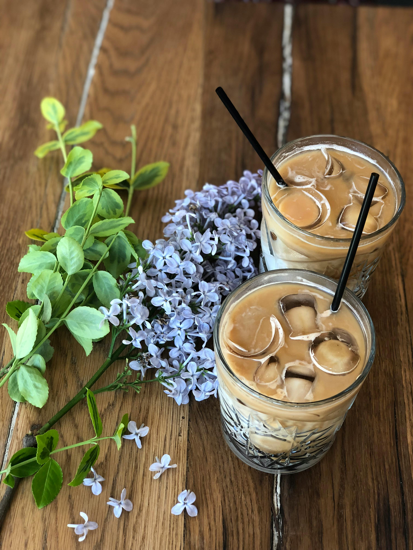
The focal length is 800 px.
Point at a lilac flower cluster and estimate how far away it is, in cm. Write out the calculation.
Location: (190, 285)
Opposite edges: (157, 375), (246, 171)
Span in pixels = √((246 - 157)² + (375 - 171)²) = 223 px
True span ≈ 13.1 cm
Depth = focal length · true span / span in pixels = 800 · 13.1 / 223 = 47.0 cm
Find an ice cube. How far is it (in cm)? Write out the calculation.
Location: (259, 340)
Opposite edges: (230, 351), (283, 331)
Span in pixels = √((283 - 230)² + (351 - 331)²) = 57 px
True span ≈ 3.0 cm
Depth = focal length · true span / span in pixels = 800 · 3.0 / 57 = 42.1 cm
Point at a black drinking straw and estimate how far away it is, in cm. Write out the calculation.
Location: (355, 241)
Opposite edges: (333, 312), (375, 172)
Span in pixels = √((375 - 333)² + (312 - 172)²) = 146 px
True span ≈ 7.6 cm
Depth = focal length · true span / span in pixels = 800 · 7.6 / 146 = 41.6 cm
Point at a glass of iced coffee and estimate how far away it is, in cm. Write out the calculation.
Location: (289, 367)
Opposite edges: (271, 472), (304, 271)
Span in pixels = √((304 - 271)² + (472 - 271)²) = 204 px
True span ≈ 10.8 cm
Depth = focal length · true span / span in pixels = 800 · 10.8 / 204 = 42.4 cm
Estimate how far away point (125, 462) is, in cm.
44.7
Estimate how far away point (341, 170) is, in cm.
49.5
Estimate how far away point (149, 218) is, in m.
0.554
